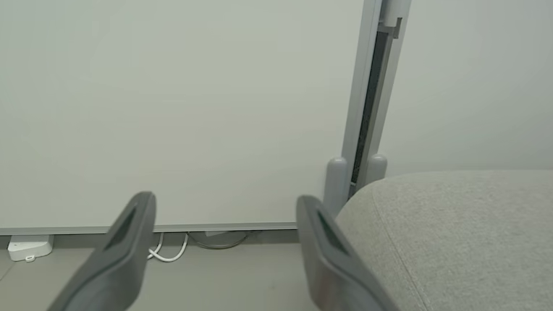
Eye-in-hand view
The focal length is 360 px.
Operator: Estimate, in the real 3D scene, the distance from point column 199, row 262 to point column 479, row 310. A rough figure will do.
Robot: 0.61 m.
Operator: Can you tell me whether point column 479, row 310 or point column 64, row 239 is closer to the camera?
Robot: Point column 479, row 310.
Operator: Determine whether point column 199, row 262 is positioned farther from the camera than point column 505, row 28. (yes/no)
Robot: Yes.
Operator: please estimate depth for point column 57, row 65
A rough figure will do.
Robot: 0.59 m.
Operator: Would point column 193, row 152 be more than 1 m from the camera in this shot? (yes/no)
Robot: No.
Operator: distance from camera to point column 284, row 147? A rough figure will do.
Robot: 0.71 m.
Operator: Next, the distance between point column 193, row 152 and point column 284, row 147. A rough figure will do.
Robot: 0.18 m.
